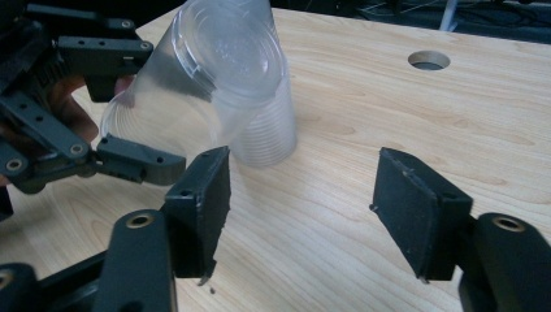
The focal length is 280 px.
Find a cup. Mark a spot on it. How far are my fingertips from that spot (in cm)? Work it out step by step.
Where the fingertips would meet: at (297, 172), depth ~ 11.2 cm
Cup: at (205, 83), depth ~ 10.4 cm
Ahead = object depth - fingertip depth = 10.4 - 11.2 = -0.8 cm
Right of the fingertips ~ -3.4 cm
Down from the fingertips ~ -3.3 cm
Distance = sqrt(ahead**2 + right**2 + down**2) = sqrt((-0.8)**2 + (-3.4)**2 + (-3.3)**2) = 4.8 cm
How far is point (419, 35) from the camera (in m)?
0.411
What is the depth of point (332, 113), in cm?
32.2
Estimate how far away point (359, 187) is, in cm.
25.0
